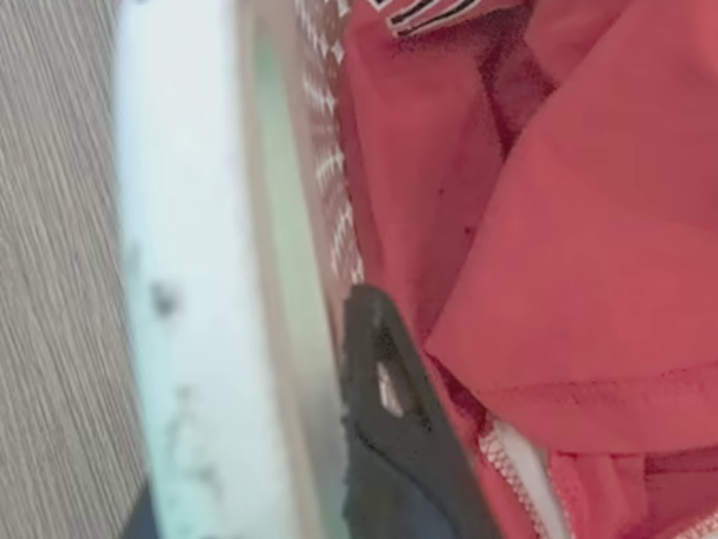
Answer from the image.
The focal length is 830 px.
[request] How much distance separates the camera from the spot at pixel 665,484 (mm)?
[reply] 181 mm
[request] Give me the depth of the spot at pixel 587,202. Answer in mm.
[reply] 145 mm
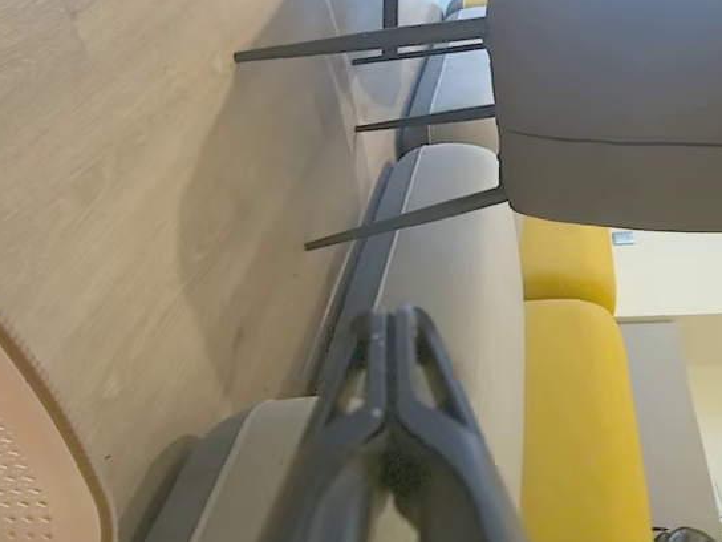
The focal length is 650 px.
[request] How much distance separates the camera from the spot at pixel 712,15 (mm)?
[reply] 820 mm
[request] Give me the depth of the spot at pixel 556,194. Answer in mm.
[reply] 1093 mm
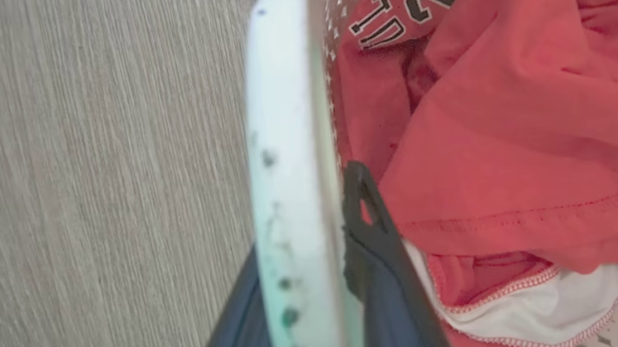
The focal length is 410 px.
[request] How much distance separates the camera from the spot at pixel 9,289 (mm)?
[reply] 268 mm
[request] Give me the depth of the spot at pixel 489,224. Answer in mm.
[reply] 155 mm
